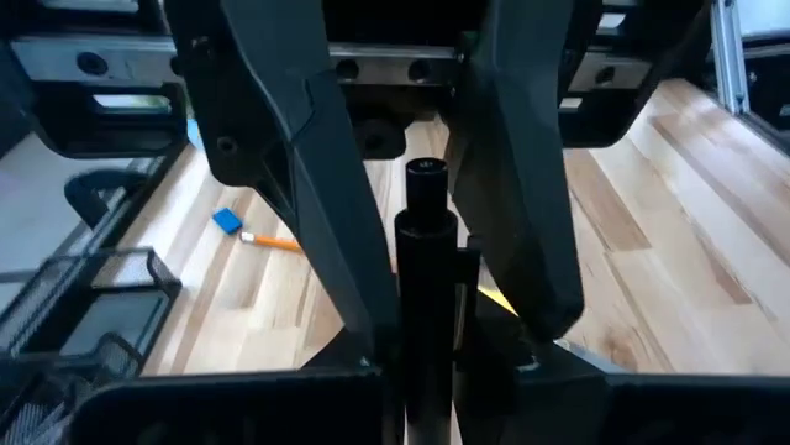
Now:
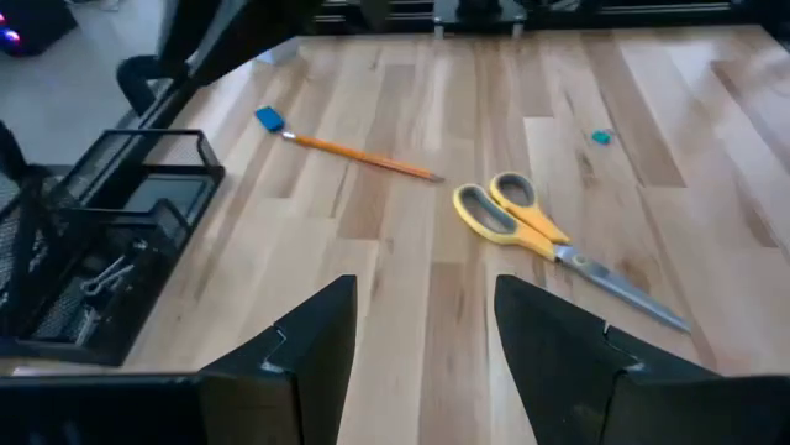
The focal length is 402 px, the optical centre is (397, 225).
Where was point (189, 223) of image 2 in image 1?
[141, 351]
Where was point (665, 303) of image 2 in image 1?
hidden
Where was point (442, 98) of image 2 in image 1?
[400, 179]
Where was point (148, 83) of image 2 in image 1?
[99, 193]
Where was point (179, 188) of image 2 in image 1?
[132, 308]
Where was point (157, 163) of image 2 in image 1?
[106, 285]
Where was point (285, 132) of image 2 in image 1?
[244, 234]
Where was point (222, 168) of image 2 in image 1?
[177, 283]
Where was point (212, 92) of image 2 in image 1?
[170, 191]
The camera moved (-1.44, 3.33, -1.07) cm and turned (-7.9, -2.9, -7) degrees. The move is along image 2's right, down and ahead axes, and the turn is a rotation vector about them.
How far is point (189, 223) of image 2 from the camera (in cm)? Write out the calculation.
Same point in image 1: (141, 351)
Lens distortion: small
Corrected for the turn = (141, 351) rotated by (7.9, 2.9, 7) degrees = (166, 261)
Disparity in y = 261 − 223 = 38 px
Pixels from centre = 261 − 225 = 36 px
Depth = (focal length × move down − pixels from centre × move ahead) ÷ disparity = (402 × 3.33 − 36 × (-1.07)) ÷ 38 = (1338.66 − (-38.52)) ÷ 38 = 1377.18 ÷ 38 = 36.2 cm
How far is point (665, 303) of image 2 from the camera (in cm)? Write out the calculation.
Same point in image 1: hidden, so can't triangulate
Depth by eye ≈ 27.9 cm
